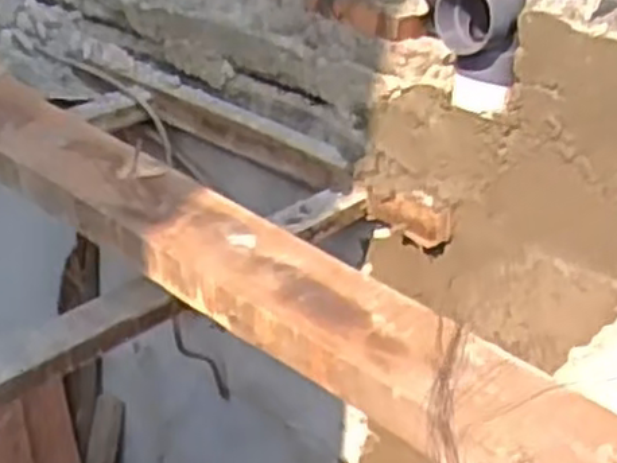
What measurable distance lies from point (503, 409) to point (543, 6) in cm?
64.4

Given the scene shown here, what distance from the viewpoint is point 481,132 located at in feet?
4.436

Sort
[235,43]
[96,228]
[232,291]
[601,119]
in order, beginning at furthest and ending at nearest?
[235,43] > [601,119] > [96,228] > [232,291]

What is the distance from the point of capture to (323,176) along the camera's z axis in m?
1.541

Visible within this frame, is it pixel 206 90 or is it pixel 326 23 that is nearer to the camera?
pixel 326 23

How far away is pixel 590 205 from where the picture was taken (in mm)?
1274

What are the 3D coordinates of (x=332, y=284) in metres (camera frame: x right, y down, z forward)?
(0.023, 0.053, 0.949)

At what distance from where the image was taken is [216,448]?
2.069 metres

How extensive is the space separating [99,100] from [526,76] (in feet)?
2.551

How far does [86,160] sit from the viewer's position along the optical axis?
1124mm

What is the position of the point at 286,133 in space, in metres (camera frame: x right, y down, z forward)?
(-0.037, -0.163, 1.618)

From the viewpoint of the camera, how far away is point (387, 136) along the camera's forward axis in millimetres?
1482

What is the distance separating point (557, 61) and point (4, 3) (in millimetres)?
1260

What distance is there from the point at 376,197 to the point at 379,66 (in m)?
0.198

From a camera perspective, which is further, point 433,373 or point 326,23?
point 326,23

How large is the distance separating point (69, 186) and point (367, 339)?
0.400 m

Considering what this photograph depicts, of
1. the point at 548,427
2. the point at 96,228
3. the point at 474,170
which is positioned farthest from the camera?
the point at 474,170

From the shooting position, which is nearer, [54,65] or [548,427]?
[548,427]

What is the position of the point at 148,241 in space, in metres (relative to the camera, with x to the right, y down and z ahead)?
(-0.165, 0.011, 1.007)

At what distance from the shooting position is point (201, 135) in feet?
5.679

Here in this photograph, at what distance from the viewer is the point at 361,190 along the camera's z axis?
1475mm

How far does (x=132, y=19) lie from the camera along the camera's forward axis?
1801 mm

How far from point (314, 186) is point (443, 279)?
10.33 inches
